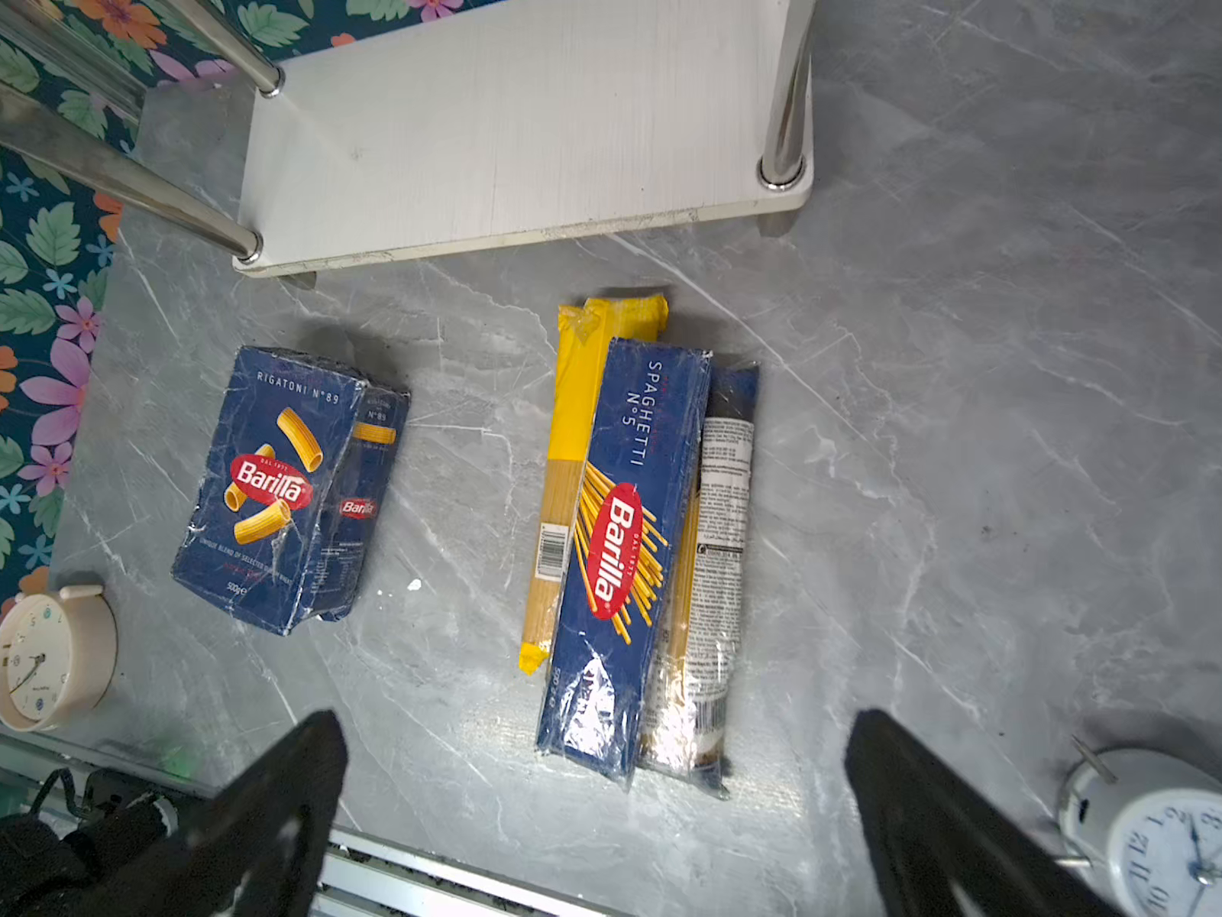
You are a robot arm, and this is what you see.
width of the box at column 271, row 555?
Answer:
156 millimeters.
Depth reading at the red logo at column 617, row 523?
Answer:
337 millimeters.
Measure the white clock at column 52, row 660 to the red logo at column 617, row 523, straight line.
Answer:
613 millimeters.
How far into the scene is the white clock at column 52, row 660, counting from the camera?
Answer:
518 millimeters.
